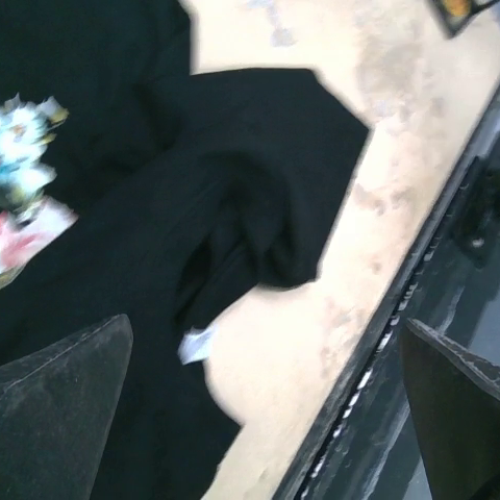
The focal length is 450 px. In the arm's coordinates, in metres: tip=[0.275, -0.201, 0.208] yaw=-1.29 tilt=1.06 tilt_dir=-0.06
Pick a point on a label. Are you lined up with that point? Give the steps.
Label: pixel (197, 343)
Going straight down, the gripper lands at: (141, 317)
Offset right in the image ≈ 0.043 m
Offset up in the image ≈ -0.018 m
Image right, in the arm's axes = (cos(yaw), sin(yaw)) = (cos(-1.29), sin(-1.29)) = (0.277, -0.961)
Image up, in the arm's axes = (-sin(yaw), cos(yaw)) = (0.961, 0.277)
Move = offset right × image right + offset up × image up = 0.043 × (0.277, -0.961) + (-0.018) × (0.961, 0.277) = (-0.005, -0.046) m
Goal = tip + move = (0.275, -0.201) + (-0.005, -0.046) = (0.270, -0.247) m
Distance to move = √((-0.005)² + (-0.046)²) = 0.046 m
Lined up (within 0.02 m)? 0.046 ≥ 0.02, so no
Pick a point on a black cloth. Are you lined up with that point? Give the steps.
Black cloth: pixel (235, 207)
Going straight down, the gripper lands at: (141, 317)
Offset right in the image ≈ 0.059 m
Offset up in the image ≈ 0.077 m
Image right, in the arm's axes = (cos(yaw), sin(yaw)) = (cos(-1.29), sin(-1.29)) = (0.277, -0.961)
Image up, in the arm's axes = (-sin(yaw), cos(yaw)) = (0.961, 0.277)
Move = offset right × image right + offset up × image up = 0.059 × (0.277, -0.961) + 0.077 × (0.961, 0.277) = (0.090, -0.035) m
Goal = tip + move = (0.275, -0.201) + (0.090, -0.035) = (0.365, -0.236) m
Distance to move = √(0.090² + (-0.035)²) = 0.097 m
Lined up (within 0.02 m)? 0.097 ≥ 0.02, so no
